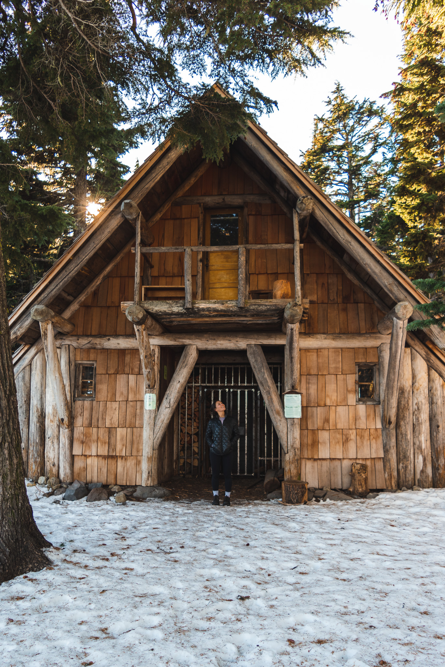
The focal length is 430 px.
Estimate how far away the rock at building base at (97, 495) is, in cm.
728.5
